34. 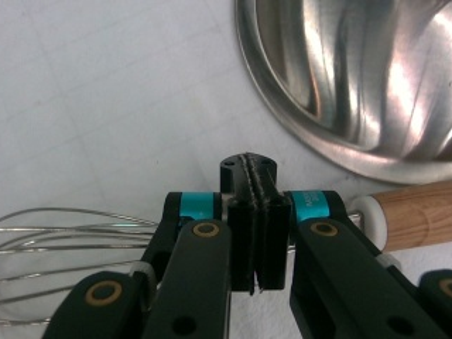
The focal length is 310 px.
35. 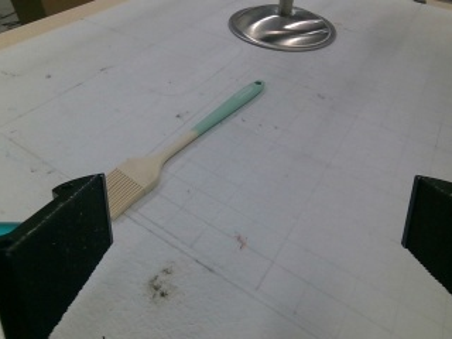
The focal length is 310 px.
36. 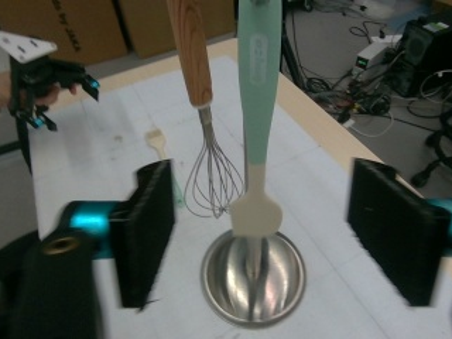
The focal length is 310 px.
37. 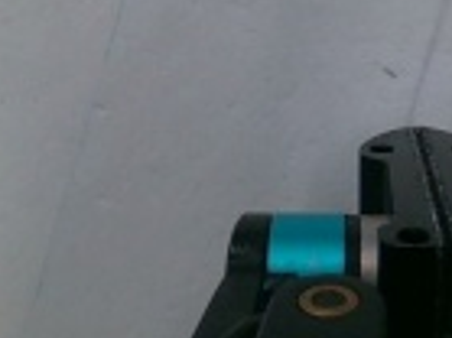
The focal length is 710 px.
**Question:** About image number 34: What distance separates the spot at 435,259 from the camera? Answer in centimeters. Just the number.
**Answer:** 12.3

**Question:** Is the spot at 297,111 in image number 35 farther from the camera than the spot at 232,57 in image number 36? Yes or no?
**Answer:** no

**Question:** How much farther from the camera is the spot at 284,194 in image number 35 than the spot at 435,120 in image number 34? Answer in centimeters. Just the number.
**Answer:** 10.4

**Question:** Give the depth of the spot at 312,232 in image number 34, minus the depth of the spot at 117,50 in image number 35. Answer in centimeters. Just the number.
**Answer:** -29.8

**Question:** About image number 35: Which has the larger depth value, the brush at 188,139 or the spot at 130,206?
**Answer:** brush at 188,139

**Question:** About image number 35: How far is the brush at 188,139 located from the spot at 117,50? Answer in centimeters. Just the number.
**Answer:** 18.4

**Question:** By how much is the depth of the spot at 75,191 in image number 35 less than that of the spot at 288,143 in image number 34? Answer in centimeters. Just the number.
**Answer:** 4.3

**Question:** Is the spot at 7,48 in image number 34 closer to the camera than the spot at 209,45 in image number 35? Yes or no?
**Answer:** yes

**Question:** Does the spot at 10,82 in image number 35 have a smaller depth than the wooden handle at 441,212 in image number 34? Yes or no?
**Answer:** no

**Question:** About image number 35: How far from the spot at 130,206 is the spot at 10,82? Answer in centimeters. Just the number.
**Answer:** 21.4

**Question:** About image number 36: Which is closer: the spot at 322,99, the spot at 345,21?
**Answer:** spot at 322,99

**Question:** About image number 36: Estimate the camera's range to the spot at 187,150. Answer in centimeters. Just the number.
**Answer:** 59.4

